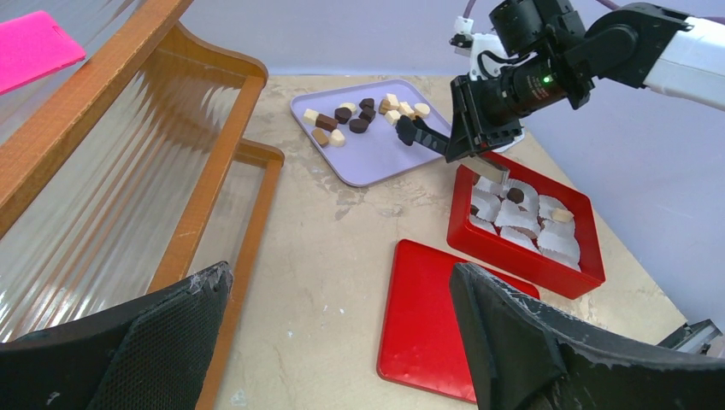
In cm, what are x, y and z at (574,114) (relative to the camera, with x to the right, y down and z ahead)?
(46.8, -21.3, 82.9)

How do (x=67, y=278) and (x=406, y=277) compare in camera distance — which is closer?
(x=67, y=278)

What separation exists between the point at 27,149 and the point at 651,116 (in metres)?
0.891

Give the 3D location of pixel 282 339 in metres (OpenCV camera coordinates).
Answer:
(-0.100, 0.152, 0.426)

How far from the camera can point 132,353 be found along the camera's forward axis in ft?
0.268

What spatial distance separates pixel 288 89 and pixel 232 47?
0.118 metres

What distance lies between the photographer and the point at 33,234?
0.402 meters

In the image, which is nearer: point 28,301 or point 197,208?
point 197,208

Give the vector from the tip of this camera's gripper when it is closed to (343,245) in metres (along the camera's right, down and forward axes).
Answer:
(-0.028, 0.028, 0.380)

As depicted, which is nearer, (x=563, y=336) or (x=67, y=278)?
(x=563, y=336)

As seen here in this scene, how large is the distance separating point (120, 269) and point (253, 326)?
16.1cm

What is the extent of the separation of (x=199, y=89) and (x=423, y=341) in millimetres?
426

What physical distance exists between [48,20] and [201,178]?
0.543ft

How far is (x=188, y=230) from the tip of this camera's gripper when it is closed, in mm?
206

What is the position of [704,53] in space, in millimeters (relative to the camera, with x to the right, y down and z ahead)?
(276, -127, 299)

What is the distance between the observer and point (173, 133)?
51.4cm

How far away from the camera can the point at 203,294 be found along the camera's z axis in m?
0.119

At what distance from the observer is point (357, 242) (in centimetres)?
53.9

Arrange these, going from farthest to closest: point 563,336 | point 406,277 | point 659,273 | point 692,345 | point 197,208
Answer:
point 659,273 > point 692,345 > point 406,277 > point 197,208 > point 563,336

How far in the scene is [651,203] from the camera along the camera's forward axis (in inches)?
28.49

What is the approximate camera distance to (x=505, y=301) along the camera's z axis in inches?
3.91

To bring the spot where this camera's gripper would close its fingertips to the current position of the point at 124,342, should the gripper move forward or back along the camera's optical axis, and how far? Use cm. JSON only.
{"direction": "back", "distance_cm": 6.9}

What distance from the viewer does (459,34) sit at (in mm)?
475

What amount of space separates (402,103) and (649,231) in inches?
22.13

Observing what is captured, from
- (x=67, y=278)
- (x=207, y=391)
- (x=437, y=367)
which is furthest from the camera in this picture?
(x=437, y=367)

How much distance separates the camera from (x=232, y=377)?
1.273 ft

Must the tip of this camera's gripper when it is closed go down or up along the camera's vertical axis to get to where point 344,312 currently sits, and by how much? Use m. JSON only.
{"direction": "down", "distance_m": 0.107}
